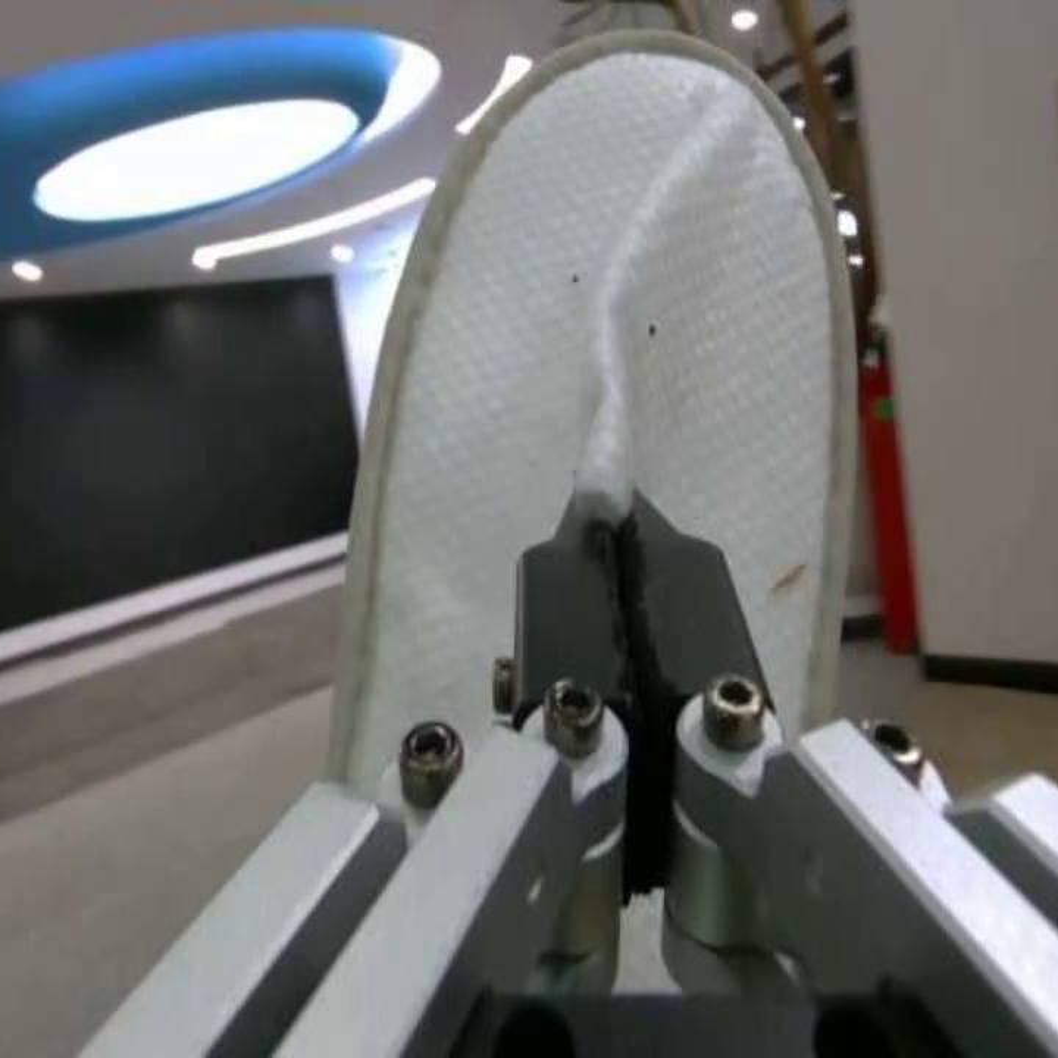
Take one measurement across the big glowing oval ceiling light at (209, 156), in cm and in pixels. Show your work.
Actual size ≈ 229.5 cm
Opposite edges: (37, 205), (354, 116)
Apparent size = √((354 - 37)² + (205 - 116)²) = 329 px
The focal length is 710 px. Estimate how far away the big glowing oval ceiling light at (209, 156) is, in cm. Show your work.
Depth = focal length × actual size / apparent size = 710 × 229.5 / 329 = 495.3 cm
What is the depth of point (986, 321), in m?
1.427
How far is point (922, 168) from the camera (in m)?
1.486
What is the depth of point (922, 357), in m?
1.542
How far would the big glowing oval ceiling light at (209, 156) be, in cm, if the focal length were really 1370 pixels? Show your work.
Depth = focal length × actual size / apparent size = 1370 × 229.5 / 329 = 955.7 cm
